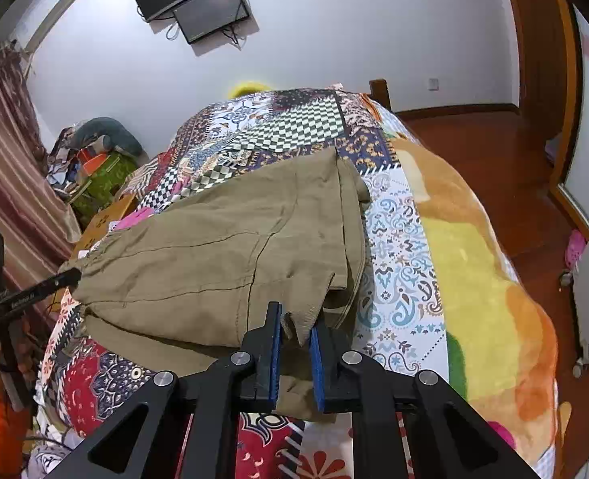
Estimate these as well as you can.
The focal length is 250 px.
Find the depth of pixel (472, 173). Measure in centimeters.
103.6 centimeters.
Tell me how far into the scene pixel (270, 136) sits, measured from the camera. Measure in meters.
0.537 meters.
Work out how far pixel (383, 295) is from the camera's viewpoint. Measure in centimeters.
19.6 centimeters.
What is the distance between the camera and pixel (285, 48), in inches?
45.9 inches.
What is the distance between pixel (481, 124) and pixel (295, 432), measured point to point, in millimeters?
2009 millimeters.
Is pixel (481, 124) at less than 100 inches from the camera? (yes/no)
Yes.
